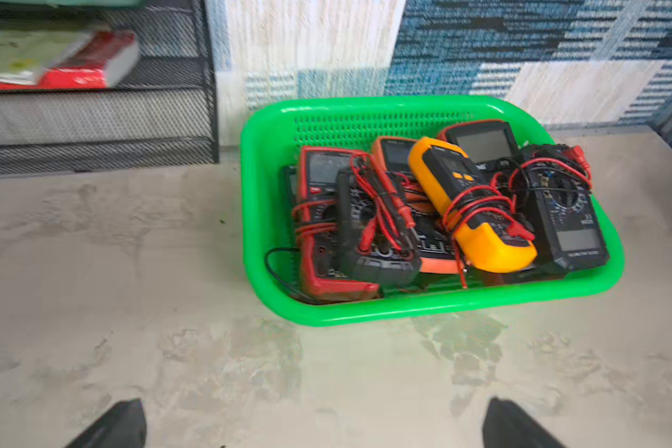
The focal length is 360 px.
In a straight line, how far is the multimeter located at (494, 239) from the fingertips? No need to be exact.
24 centimeters

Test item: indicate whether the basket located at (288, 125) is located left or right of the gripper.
left

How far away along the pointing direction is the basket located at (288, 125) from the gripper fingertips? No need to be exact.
36 centimeters

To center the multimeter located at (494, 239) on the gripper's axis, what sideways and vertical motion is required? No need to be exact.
right by 14 centimeters, down by 6 centimeters

